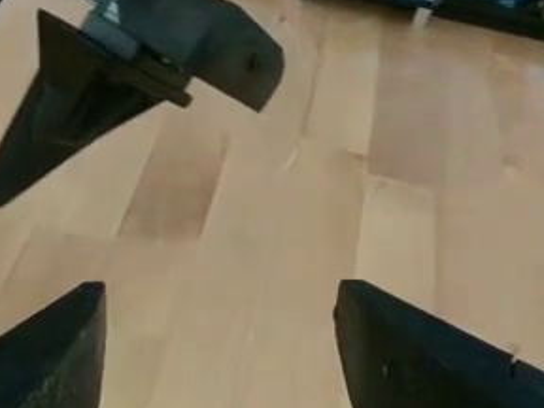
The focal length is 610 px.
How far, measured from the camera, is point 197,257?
35.5 cm

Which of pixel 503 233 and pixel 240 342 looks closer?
pixel 240 342

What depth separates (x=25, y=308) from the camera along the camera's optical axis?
0.312 metres

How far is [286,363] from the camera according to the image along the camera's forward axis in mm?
327

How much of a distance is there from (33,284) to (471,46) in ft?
1.334

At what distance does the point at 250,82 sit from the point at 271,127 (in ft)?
0.834

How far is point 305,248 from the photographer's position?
0.375 m

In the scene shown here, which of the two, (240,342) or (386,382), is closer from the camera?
(386,382)

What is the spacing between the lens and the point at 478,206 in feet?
1.397

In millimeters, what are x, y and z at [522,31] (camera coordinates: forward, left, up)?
(557, -209, 147)

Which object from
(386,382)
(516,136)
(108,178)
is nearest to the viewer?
(386,382)

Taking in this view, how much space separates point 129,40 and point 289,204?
0.236 metres

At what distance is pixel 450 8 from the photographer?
0.552 meters

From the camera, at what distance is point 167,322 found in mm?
326

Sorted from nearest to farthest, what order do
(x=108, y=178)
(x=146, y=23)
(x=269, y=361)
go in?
(x=146, y=23)
(x=269, y=361)
(x=108, y=178)

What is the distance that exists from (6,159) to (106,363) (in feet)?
0.480

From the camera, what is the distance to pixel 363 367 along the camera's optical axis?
9.7cm

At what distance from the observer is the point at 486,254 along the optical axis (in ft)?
1.321

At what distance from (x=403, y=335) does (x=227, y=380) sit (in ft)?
0.796

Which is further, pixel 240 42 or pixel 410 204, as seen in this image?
pixel 410 204

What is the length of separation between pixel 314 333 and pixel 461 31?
13.07 inches

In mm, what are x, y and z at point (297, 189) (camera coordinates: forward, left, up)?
(403, -15, 9)

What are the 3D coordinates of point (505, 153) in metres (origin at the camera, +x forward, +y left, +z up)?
(0.464, -0.162, 0.036)
